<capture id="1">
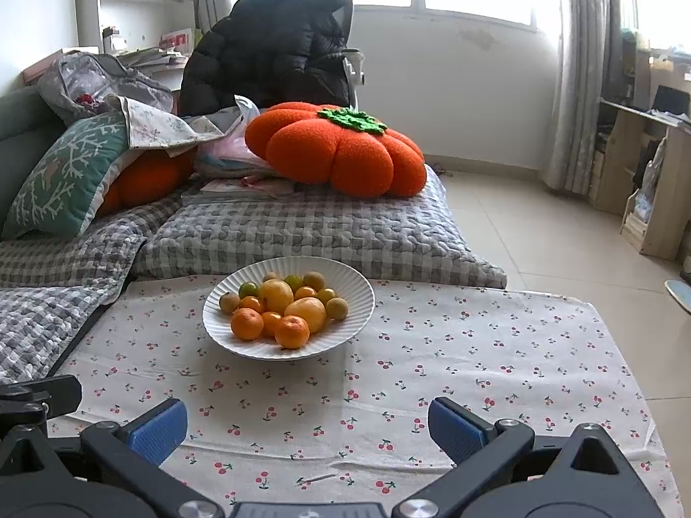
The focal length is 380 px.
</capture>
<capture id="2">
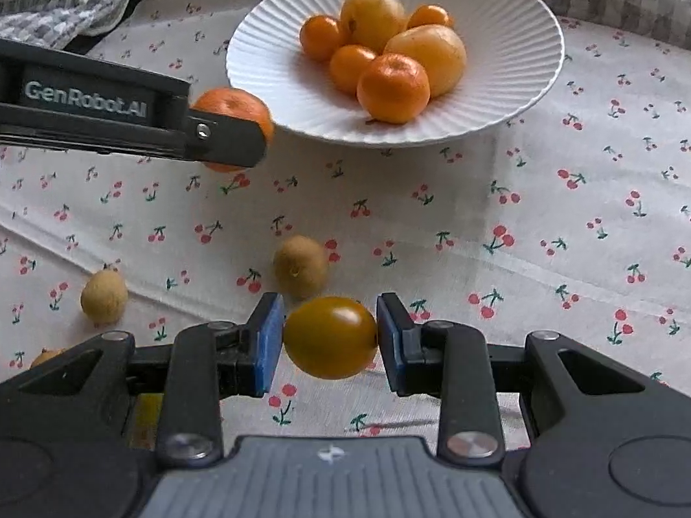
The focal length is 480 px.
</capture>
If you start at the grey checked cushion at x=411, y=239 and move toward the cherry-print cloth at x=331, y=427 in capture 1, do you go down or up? Down
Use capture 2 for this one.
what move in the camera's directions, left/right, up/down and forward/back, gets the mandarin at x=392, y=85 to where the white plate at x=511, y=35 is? 3.4 inches to the right, then 1.9 inches up, then 1.9 inches forward
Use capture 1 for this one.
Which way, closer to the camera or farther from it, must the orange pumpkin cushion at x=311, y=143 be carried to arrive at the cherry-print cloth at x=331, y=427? Closer
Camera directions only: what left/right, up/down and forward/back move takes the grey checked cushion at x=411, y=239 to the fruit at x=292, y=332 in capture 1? 6.9 inches to the left, then 5.3 inches down, then 5.8 inches back
